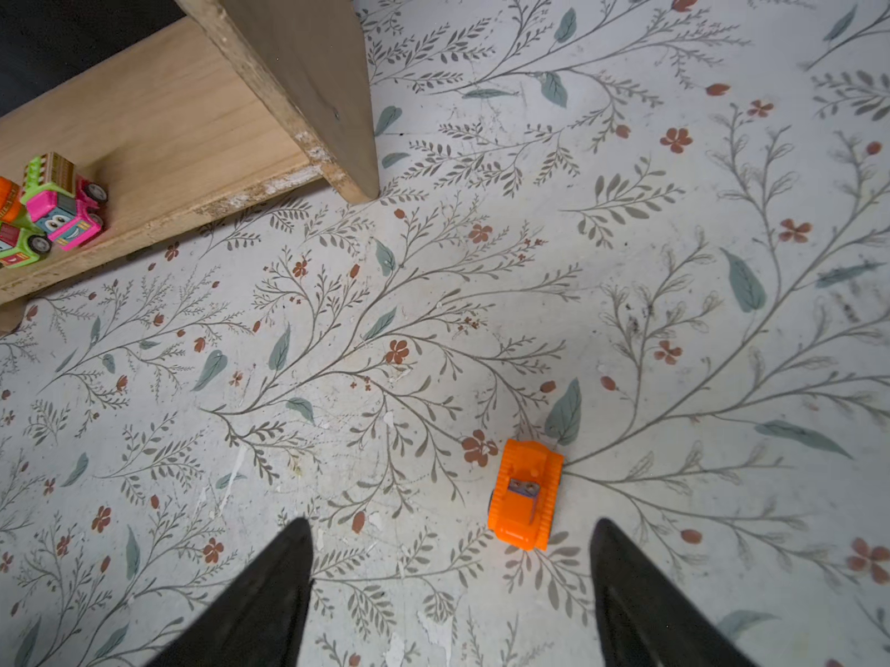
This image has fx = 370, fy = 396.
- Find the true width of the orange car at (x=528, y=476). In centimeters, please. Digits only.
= 2.8
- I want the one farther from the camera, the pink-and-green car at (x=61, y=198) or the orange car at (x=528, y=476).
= pink-and-green car
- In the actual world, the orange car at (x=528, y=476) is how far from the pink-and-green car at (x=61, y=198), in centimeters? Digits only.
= 32.0
